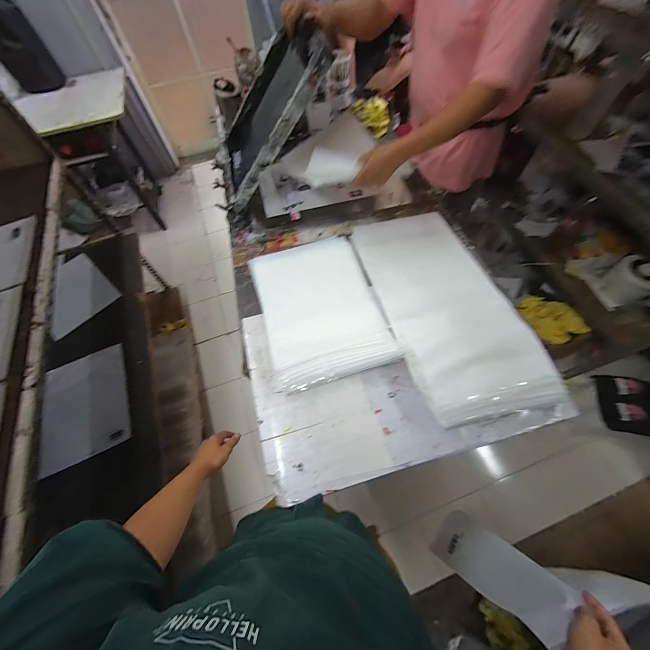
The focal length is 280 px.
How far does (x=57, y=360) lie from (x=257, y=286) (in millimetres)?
945

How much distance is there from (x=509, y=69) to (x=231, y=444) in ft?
3.433

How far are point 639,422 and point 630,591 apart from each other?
3.351 feet

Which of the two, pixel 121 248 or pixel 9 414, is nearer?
pixel 9 414

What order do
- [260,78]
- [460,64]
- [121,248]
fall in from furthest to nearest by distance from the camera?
[121,248] → [260,78] → [460,64]

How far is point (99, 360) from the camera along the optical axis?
1096 mm

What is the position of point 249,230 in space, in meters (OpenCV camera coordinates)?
(-0.251, -0.313, 0.917)

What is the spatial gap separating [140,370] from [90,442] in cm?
30.3

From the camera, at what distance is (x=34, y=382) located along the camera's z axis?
66.1cm

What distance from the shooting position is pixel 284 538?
0.386m

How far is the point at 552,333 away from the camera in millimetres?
1399

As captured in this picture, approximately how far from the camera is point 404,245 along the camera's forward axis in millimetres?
817

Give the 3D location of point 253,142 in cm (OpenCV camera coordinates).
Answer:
(-25.5, -65.1, 98.4)

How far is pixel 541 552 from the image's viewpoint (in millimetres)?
1076

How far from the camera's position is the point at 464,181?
0.993 meters

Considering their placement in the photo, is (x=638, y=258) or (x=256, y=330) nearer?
(x=256, y=330)

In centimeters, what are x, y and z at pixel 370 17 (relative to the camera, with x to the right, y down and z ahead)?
(13.1, -89.0, 80.0)

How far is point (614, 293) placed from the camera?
1.118m

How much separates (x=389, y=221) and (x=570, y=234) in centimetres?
92.2

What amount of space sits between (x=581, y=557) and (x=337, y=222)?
151.2cm

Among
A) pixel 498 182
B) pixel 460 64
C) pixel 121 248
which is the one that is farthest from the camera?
pixel 498 182

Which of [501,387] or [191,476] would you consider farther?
[501,387]

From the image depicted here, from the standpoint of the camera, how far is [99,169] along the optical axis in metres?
1.578
